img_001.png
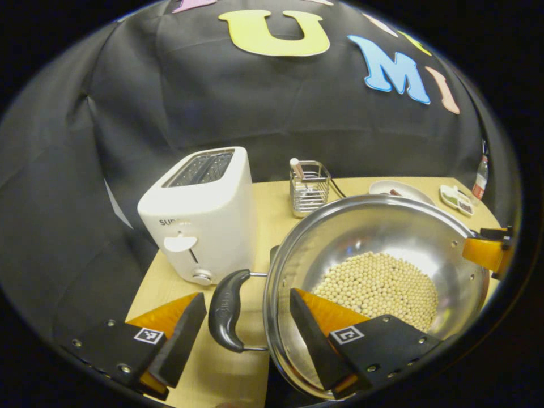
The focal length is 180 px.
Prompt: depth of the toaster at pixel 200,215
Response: The distance between the camera and the toaster at pixel 200,215 comes out to 16.5 cm.

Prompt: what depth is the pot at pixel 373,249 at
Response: The depth of the pot at pixel 373,249 is 23.4 cm.

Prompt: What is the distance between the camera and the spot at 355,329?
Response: The z-distance from the camera to the spot at 355,329 is 6.5 cm.

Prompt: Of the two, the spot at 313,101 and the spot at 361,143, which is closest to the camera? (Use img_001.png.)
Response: Weighing the spot at 313,101 against the spot at 361,143 for camera distance, the nearer is the spot at 313,101.

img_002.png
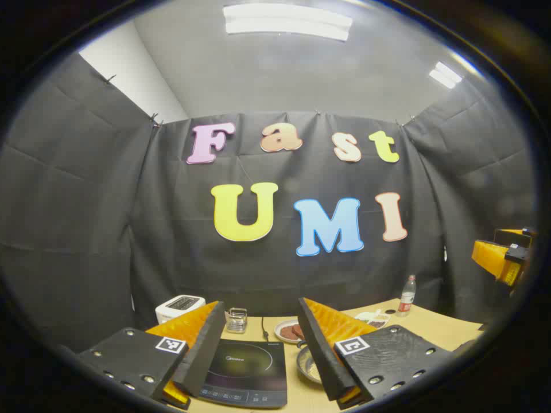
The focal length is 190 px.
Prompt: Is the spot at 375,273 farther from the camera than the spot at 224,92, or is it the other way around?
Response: Checking the spot at 375,273 against the spot at 224,92, the farther from the camera turns out to be the spot at 224,92.

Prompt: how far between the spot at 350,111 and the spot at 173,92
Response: The spot at 350,111 and the spot at 173,92 sit about 244.0 cm from each other.

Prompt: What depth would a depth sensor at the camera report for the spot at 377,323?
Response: Looking through the camera, the spot at 377,323 is about 53.1 cm away.

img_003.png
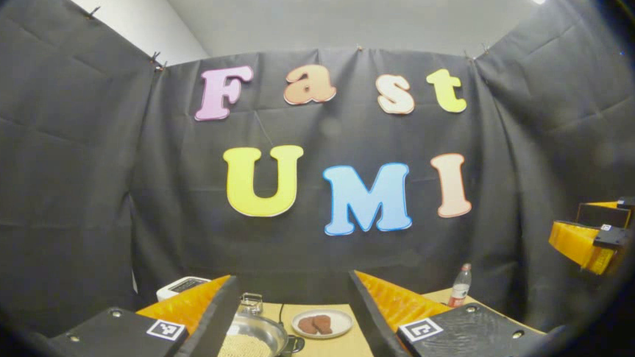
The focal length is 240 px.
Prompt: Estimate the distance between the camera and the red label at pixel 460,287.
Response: The red label at pixel 460,287 lies at roughly 66.1 cm from the camera.

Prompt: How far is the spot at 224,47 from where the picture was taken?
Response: From the viewpoint of this photo, the spot at 224,47 is 215.8 cm away.

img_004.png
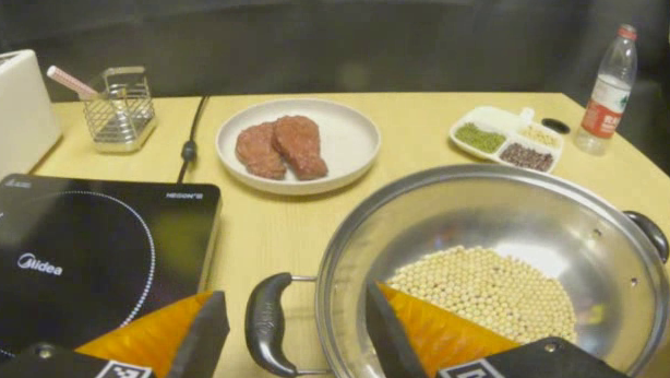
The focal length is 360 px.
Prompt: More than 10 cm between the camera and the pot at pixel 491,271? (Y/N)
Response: Y

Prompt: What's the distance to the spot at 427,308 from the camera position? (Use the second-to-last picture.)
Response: From where the picture was taken, the spot at 427,308 is about 9.4 cm away.

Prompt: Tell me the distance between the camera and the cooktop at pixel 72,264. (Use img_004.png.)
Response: The distance from the camera to the cooktop at pixel 72,264 is 22.0 cm.

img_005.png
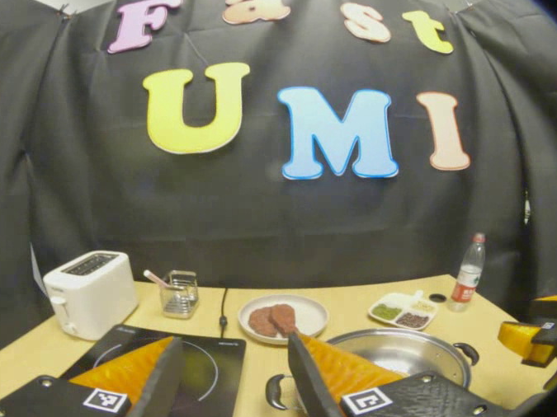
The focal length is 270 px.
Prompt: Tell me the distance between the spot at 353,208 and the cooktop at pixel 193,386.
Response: Measured in 3D, the distance from the spot at 353,208 to the cooktop at pixel 193,386 is 69.5 cm.

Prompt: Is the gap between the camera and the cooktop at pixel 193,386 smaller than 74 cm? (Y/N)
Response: Y

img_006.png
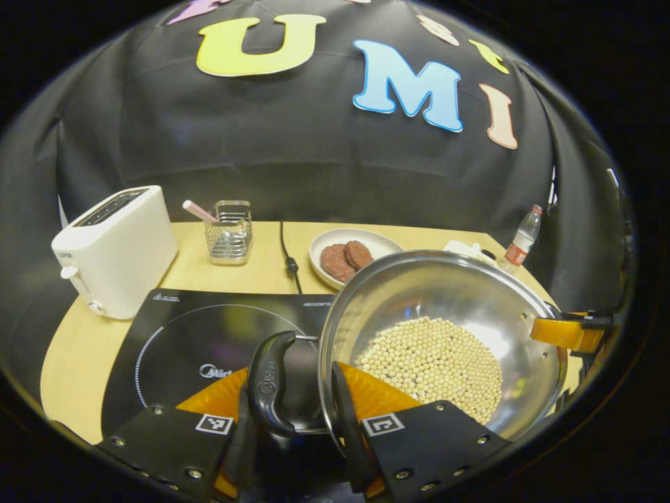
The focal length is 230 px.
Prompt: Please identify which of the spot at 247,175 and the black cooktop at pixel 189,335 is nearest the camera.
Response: Between the spot at 247,175 and the black cooktop at pixel 189,335, the one more in the foreground is the black cooktop at pixel 189,335.

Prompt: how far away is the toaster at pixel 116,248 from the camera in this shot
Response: From the viewpoint of this photo, the toaster at pixel 116,248 is 19.7 cm away.

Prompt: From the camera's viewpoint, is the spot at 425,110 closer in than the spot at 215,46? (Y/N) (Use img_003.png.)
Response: Y

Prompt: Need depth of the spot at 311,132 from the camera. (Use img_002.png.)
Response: From where the picture was taken, the spot at 311,132 is about 107.0 cm away.

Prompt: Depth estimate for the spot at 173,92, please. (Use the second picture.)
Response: The z-distance from the camera to the spot at 173,92 is 174.2 cm.

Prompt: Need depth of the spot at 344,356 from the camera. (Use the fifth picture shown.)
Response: The spot at 344,356 is at a depth of 11.7 cm.

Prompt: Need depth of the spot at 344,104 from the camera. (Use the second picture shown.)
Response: In camera coordinates, the spot at 344,104 has a depth of 197.9 cm.

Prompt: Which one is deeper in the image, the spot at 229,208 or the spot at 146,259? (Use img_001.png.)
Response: When the spot at 146,259 and the spot at 229,208 are compared by camera distance, the farther is the spot at 146,259.

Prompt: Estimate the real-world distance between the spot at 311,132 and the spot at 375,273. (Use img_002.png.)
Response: The straight-line distance between the spot at 311,132 and the spot at 375,273 is 103.1 cm.

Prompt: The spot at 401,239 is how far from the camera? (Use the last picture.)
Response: The z-distance from the camera to the spot at 401,239 is 59.3 cm.

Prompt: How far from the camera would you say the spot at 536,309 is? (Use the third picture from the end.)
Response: Along the camera's viewing axis, the spot at 536,309 is 25.0 cm out.

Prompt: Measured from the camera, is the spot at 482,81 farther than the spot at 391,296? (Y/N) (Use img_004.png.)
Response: Y

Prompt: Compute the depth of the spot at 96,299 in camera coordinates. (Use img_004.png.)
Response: The estimated depth of the spot at 96,299 from the camera is 20.2 cm.

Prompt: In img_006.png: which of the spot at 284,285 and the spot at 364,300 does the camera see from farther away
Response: Seen from the camera, of the spot at 284,285 and the spot at 364,300 the further one is the spot at 284,285.

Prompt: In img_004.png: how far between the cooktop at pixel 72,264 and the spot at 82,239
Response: distance from the cooktop at pixel 72,264 to the spot at 82,239 is roughly 3.2 cm

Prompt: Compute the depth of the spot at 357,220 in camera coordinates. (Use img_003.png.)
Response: The z-distance from the camera to the spot at 357,220 is 96.6 cm.

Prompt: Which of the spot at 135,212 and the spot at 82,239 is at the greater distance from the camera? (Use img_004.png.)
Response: Out of the spot at 135,212 and the spot at 82,239, the one further from the camera is the spot at 135,212.

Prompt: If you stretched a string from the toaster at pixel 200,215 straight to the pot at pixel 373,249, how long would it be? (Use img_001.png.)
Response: The pot at pixel 373,249 lies at a distance from the toaster at pixel 200,215 of about 24.1 cm.

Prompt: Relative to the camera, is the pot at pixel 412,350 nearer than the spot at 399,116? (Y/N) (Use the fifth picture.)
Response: Y

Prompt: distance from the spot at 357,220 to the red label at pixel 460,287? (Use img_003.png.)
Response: In the real scene, the spot at 357,220 and the red label at pixel 460,287 are separated by 54.1 cm, point to point.

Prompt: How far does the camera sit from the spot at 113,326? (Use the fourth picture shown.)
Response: The distance from the camera to the spot at 113,326 is 18.9 cm.

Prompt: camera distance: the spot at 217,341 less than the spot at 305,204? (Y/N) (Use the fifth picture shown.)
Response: Y

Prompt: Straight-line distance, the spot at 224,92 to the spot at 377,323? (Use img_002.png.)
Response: The real-world distance between the spot at 224,92 and the spot at 377,323 is approximately 284.0 cm.

